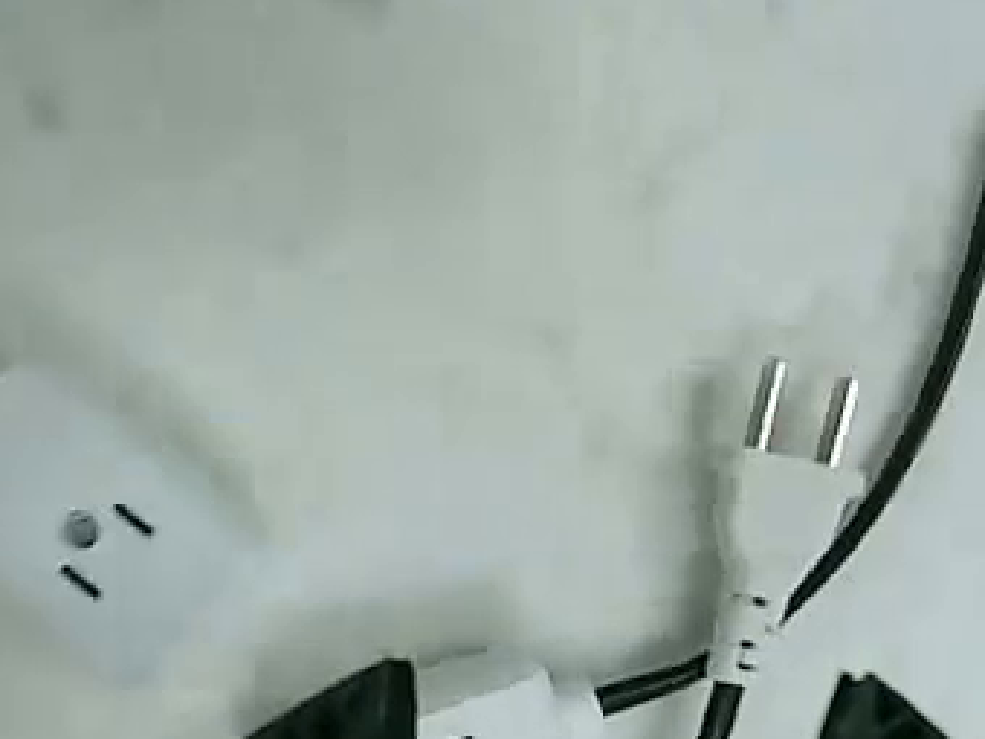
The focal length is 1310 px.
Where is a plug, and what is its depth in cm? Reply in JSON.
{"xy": [102, 534], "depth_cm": 21.0}
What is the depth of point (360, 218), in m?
0.21
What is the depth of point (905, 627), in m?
0.23
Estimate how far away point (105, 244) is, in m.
0.21
